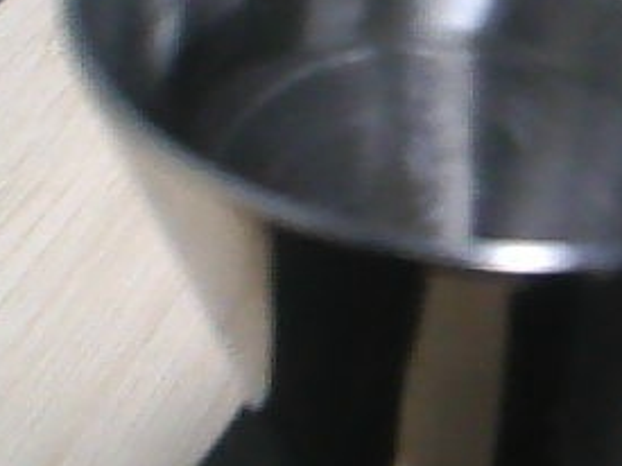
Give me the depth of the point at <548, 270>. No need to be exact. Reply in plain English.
0.05 metres, roughly.
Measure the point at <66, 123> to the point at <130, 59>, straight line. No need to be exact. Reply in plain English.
Roughly 0.15 metres.
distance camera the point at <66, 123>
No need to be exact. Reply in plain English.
The depth is 0.23 metres.
